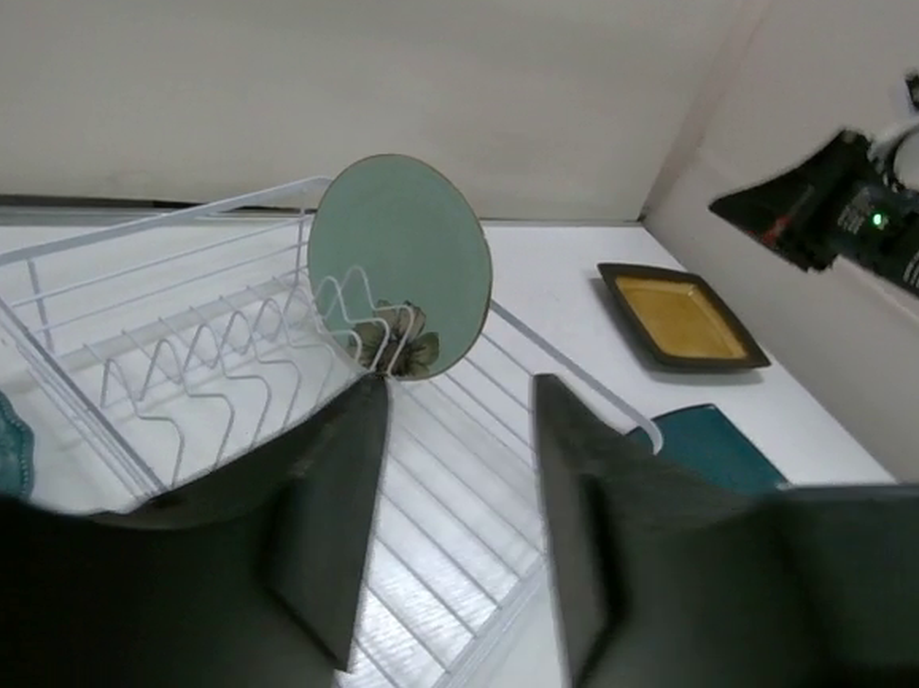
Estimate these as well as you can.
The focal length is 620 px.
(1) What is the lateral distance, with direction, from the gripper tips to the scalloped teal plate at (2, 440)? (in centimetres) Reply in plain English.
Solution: With respect to the gripper tips, the lateral displacement of the scalloped teal plate at (2, 440) is 30.7cm to the left.
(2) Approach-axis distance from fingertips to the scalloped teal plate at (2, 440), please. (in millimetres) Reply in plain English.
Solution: In the gripper's forward direction, the gap from the tips to the scalloped teal plate at (2, 440) measures 109mm.
